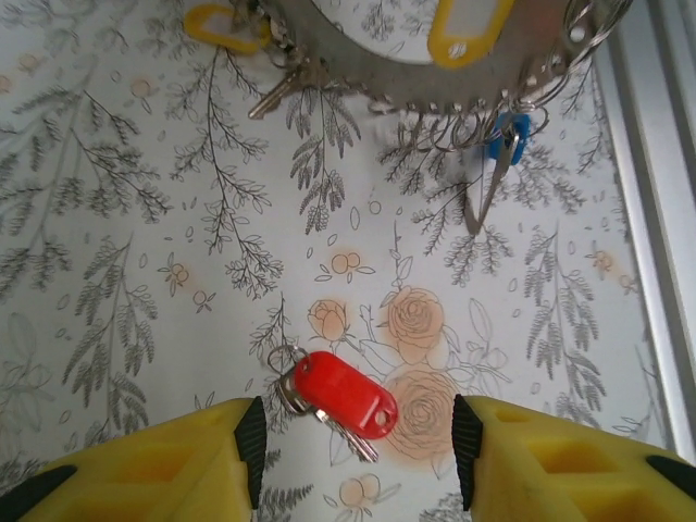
Operator: Specify the displacement of the fingertips to the small yellow-headed key at (468, 26), resolved along the gripper's left-right, up-down and forward-back axes. I need it in centimeters.
Robot: You'd move 3.4 centimetres right, 8.1 centimetres up and 8.1 centimetres forward.
Operator: Check: the tiny red-headed key at (327, 381) lies to the left of the end effector?
Robot: Yes
Operator: What's the along-axis gap between the gripper tips and the tiny red-headed key at (327, 381)? I need it in centimeters.
Robot: 6.9 centimetres or so.
